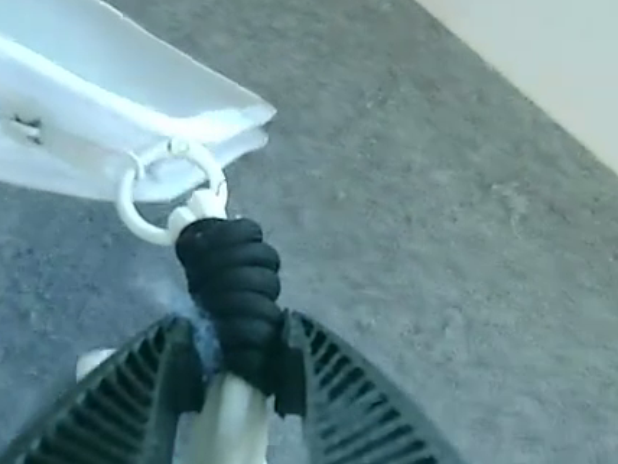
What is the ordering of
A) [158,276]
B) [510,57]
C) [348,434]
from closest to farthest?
[348,434] → [158,276] → [510,57]

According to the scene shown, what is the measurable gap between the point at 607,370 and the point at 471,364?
8.6 cm

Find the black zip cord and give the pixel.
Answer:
(230,275)

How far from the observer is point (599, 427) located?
32.8 centimetres

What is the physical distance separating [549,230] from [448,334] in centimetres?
11.8

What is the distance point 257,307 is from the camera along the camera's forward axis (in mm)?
128

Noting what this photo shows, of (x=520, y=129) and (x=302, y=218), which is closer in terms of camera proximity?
(x=302, y=218)

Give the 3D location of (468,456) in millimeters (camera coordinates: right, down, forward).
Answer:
(68, 95, 287)

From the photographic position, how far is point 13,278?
0.257m

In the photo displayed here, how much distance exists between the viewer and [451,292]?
0.337m

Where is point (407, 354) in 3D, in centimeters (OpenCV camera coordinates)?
(4.5, 5.6, 30.4)

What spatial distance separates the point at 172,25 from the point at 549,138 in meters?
0.264

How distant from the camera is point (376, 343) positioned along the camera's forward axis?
11.83 inches

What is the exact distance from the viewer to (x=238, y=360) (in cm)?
12.5

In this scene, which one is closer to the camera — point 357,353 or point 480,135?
point 357,353

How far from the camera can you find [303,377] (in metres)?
0.112

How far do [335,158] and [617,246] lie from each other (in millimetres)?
189

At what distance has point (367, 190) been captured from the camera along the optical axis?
14.10 inches
